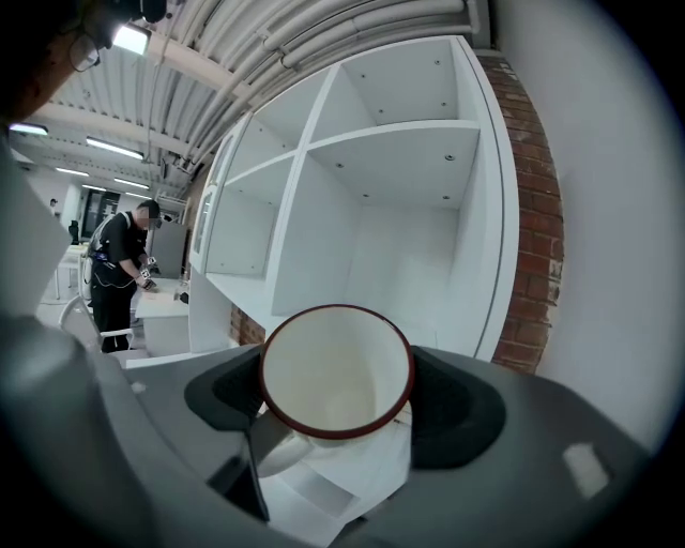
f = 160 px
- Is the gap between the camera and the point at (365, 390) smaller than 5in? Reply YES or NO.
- YES.
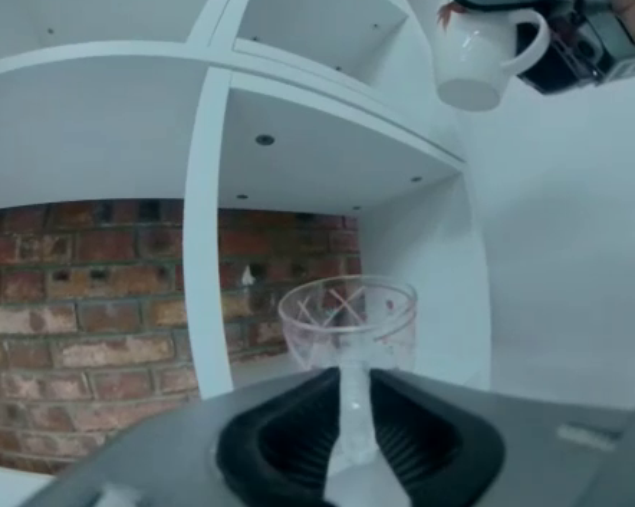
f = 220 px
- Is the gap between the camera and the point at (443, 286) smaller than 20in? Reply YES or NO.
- YES.
